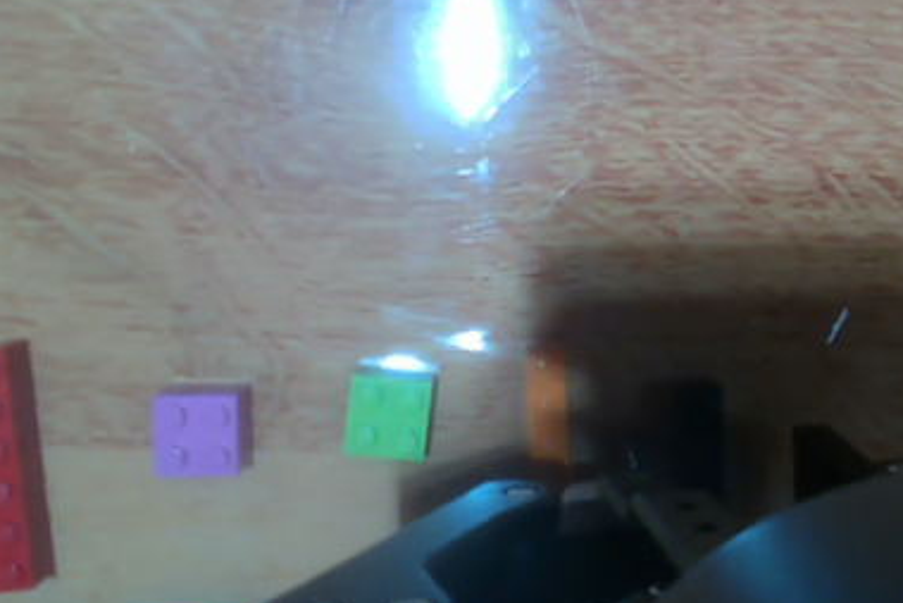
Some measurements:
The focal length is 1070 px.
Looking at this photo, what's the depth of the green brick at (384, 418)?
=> 21.4 centimeters
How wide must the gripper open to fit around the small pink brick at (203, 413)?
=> 1.8 centimeters
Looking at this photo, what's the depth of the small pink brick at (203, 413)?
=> 21.0 centimeters
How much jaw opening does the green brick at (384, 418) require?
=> 1.6 centimeters
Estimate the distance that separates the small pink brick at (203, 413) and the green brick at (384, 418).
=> 3.5 centimeters
